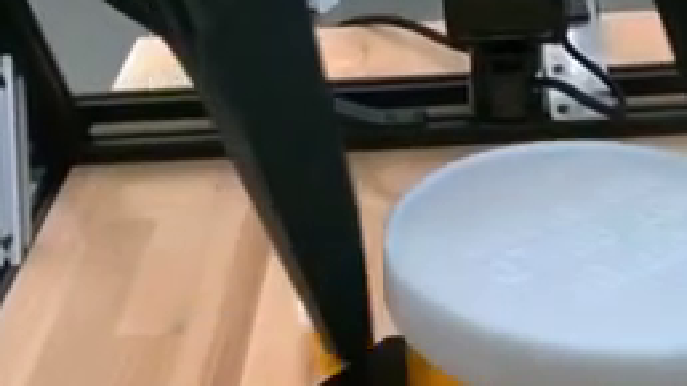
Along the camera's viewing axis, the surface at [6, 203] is 26.9 inches out.
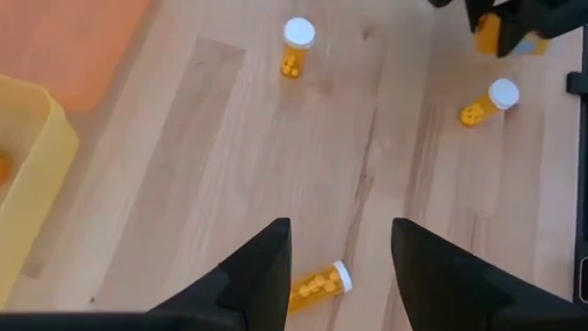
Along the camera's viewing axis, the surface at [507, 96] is 12.8 inches out.
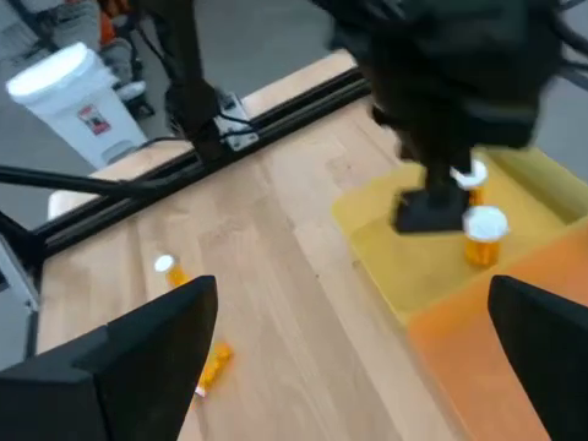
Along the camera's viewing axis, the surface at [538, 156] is 17.9 inches out.
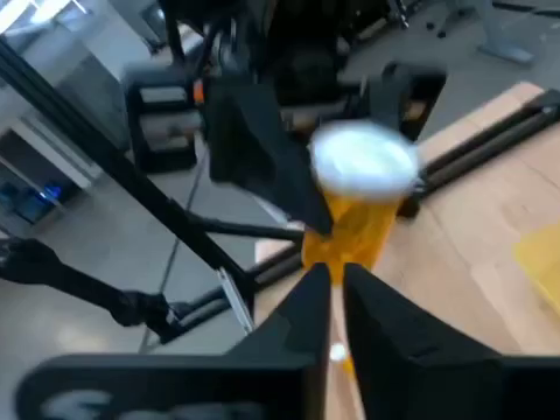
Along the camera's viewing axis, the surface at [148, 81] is 6.6 inches out.
